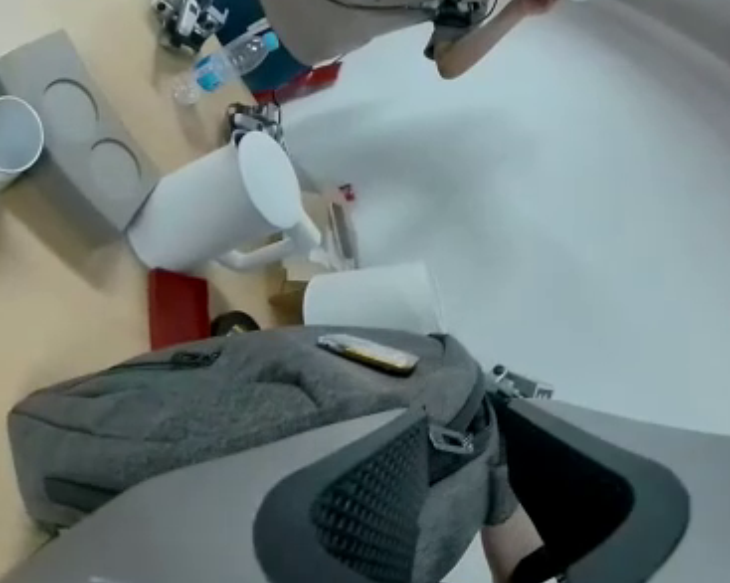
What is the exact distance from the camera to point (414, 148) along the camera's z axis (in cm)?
107.2

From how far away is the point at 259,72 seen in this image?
739 millimetres

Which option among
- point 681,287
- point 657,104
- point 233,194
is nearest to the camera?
point 233,194

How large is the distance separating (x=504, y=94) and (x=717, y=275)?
108.7cm

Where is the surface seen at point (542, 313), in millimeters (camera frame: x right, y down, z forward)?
(436, 67, 668)

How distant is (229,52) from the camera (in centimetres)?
47.7

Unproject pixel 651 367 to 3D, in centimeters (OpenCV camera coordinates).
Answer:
(65.7, 21.5, 50.3)

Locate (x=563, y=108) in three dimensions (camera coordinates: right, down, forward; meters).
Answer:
(0.747, -0.731, 0.866)

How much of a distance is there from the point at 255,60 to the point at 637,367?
1.070 m

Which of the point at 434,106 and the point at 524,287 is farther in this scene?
the point at 434,106

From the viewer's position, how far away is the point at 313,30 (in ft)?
2.053

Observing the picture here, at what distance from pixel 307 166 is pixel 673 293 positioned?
141.7 cm

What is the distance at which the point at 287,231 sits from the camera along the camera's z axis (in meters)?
0.464

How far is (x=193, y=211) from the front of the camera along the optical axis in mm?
392

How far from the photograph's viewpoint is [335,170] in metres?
1.192

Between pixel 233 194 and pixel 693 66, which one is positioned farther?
pixel 693 66

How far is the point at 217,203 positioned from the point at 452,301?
595mm

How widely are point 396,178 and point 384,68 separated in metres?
0.943

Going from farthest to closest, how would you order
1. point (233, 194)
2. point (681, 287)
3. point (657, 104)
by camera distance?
point (657, 104), point (681, 287), point (233, 194)

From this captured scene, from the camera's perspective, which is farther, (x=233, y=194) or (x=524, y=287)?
(x=524, y=287)

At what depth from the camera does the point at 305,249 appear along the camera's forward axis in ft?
1.616

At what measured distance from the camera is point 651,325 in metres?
0.527

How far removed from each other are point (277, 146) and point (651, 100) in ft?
4.657
